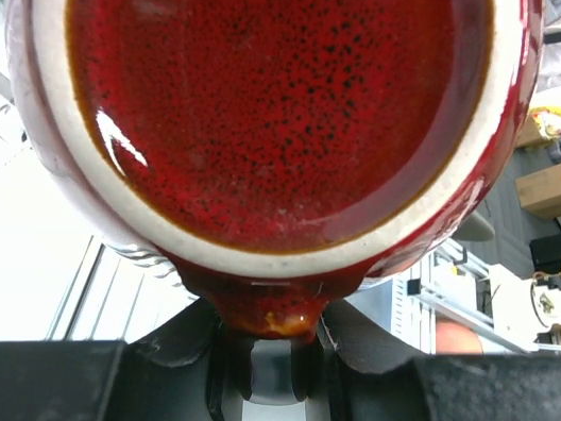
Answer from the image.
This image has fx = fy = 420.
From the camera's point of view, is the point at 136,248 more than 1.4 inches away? Yes.
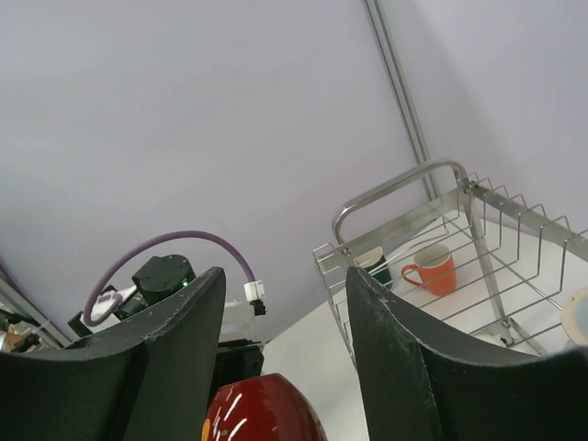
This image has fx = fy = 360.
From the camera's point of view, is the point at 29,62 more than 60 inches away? No.
